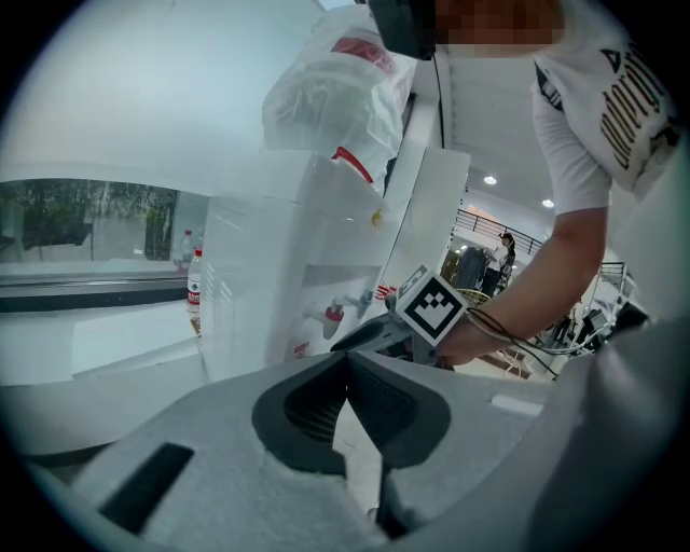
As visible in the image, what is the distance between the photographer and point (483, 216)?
5.68m

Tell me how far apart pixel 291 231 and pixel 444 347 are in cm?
21.2

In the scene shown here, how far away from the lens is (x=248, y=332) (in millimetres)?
164

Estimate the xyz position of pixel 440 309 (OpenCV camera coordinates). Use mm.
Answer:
(105, 40, 163)

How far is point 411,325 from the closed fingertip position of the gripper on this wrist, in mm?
86

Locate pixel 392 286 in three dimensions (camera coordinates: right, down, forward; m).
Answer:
(0.439, 0.111, 1.460)

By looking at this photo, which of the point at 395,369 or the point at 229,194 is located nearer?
the point at 395,369

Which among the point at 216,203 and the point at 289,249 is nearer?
the point at 289,249

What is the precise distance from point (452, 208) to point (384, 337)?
145.7 cm

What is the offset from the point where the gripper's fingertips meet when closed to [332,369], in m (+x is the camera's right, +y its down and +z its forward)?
(-0.015, 0.001, -0.025)

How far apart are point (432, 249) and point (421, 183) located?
61.6cm

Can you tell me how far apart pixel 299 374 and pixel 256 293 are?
109 millimetres

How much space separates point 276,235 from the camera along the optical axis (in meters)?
0.13

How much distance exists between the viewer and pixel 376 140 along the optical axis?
0.22 meters

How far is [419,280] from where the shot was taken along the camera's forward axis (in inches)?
6.80

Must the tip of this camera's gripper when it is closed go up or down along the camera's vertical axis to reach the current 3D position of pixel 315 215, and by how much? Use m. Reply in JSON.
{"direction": "up", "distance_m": 0.104}

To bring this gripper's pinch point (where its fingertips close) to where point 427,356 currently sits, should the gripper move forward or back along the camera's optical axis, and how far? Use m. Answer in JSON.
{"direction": "forward", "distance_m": 0.056}

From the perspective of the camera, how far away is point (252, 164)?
6.09 inches

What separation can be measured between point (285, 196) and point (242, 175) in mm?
109

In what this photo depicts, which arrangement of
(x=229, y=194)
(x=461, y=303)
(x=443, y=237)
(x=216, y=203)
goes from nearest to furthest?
(x=461, y=303) → (x=229, y=194) → (x=216, y=203) → (x=443, y=237)

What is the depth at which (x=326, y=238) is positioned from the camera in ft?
0.51

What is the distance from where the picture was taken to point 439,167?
120.1 centimetres

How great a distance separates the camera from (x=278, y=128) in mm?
188

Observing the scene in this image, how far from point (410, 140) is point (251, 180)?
1840 mm

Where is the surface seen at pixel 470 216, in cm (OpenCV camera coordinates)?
(570.0, -264.6, 611.6)

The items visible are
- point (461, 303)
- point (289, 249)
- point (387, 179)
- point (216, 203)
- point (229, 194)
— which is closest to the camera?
point (289, 249)
